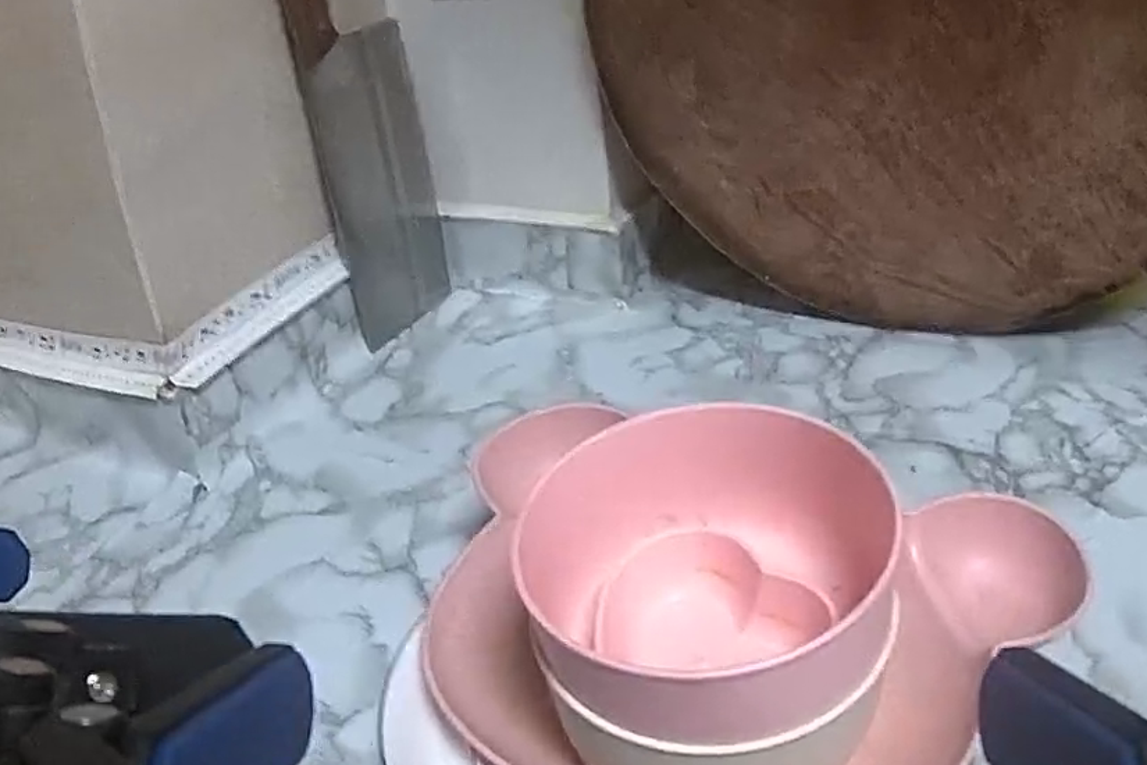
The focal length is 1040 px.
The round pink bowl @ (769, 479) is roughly 0.108 m across.
